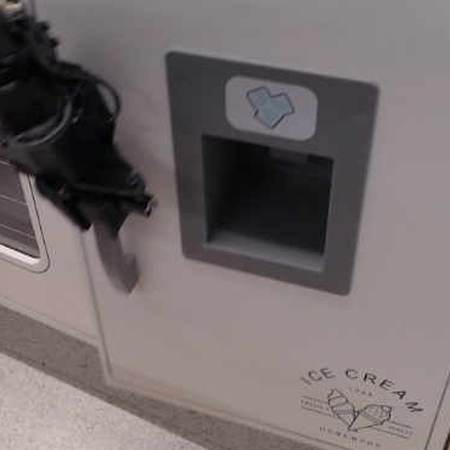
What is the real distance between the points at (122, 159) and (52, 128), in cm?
5.1
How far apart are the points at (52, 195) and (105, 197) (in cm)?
3.7
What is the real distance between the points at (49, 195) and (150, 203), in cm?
6.7
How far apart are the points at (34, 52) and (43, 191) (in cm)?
12.1
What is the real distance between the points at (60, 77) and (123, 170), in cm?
6.5
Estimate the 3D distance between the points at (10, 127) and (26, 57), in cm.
3.7
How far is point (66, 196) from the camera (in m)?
0.453
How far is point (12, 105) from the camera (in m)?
0.362
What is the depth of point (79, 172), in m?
0.415
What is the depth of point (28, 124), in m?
0.376
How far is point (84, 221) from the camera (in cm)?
48.1
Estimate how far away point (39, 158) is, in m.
0.408
